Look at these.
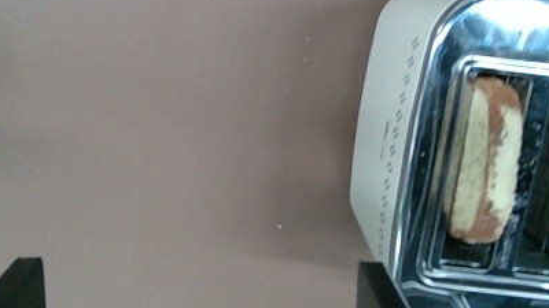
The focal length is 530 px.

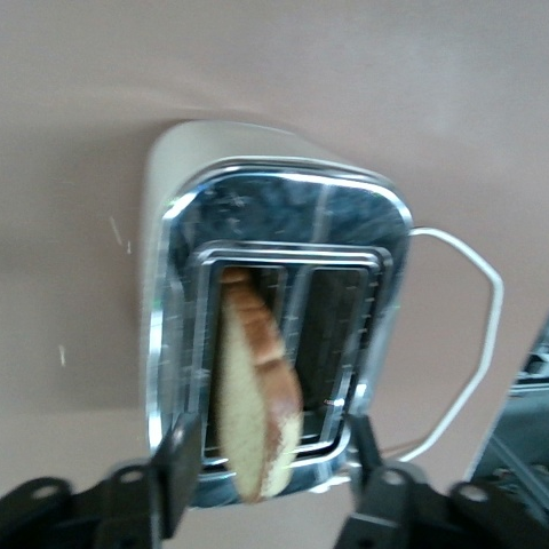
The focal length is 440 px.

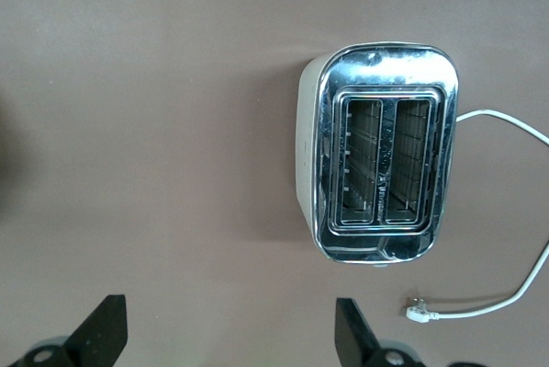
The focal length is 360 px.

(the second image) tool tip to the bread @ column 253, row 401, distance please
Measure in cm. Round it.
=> 5
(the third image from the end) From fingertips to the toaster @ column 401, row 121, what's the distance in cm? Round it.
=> 25
